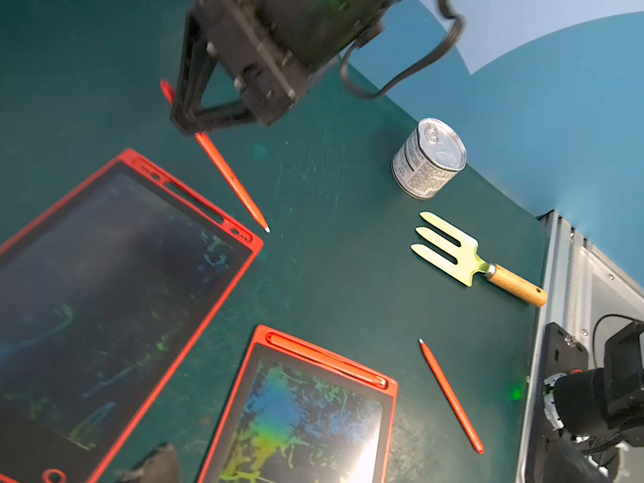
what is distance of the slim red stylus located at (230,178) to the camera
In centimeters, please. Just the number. 36.7
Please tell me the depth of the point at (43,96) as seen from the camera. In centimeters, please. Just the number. 33.9
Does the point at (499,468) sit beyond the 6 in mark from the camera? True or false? True
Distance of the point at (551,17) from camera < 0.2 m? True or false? False
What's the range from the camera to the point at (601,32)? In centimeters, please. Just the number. 40.3
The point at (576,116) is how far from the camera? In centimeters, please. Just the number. 46.8
